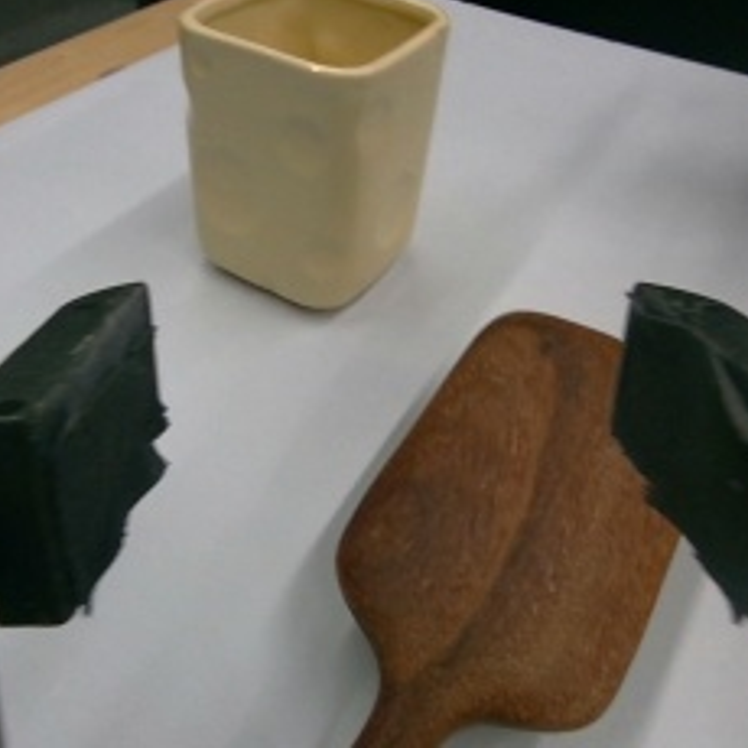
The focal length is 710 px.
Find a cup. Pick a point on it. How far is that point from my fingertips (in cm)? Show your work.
Where the fingertips would meet: at (405, 398), depth ≈ 11.2 cm
Cup: at (333, 196), depth ≈ 25.7 cm
Forward = object depth - fingertip depth = 25.7 - 11.2 = 14.5 cm
Right of the fingertips ≈ -1.2 cm
Down from the fingertips ≈ -6.5 cm
Total distance = sqrt(forward^2 + right^2 + down^2) = sqrt(14.5^2 + (-1.2)^2 + (-6.5)^2) = 15.9 cm
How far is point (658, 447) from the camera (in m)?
0.10
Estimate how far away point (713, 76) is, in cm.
50.6
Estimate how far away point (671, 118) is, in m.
0.46
